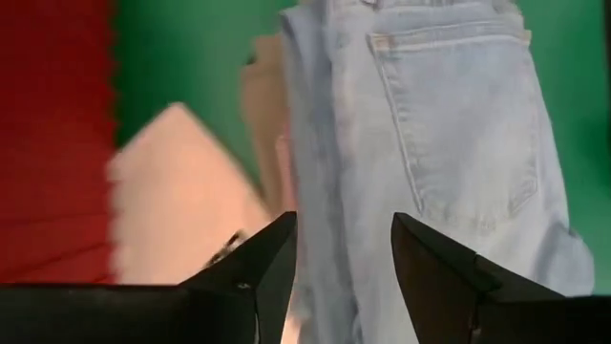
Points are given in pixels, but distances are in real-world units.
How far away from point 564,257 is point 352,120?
0.22 metres

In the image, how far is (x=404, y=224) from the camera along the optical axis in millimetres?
96

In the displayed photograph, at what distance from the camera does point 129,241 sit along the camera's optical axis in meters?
0.34

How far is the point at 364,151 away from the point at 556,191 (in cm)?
17.1

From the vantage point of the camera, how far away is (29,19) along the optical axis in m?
0.22

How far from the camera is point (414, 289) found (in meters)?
0.09

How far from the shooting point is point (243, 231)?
35.1 cm

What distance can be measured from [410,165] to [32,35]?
30.0cm

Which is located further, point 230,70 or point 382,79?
point 230,70

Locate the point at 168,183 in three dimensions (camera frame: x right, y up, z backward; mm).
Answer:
(-158, -10, -349)

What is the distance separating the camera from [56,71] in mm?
250

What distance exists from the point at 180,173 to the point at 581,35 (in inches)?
20.88

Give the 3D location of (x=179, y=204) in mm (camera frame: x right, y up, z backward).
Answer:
(-146, -33, -348)

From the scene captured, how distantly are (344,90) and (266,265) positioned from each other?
0.21 meters

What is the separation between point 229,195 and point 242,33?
193mm

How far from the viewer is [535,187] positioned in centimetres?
25.3

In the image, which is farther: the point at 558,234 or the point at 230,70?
the point at 230,70

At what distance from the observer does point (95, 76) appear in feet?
1.01

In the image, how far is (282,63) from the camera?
1.067ft

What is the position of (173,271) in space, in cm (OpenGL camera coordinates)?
(-15.0, -10.8, -34.3)

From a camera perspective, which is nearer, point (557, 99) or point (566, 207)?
point (566, 207)
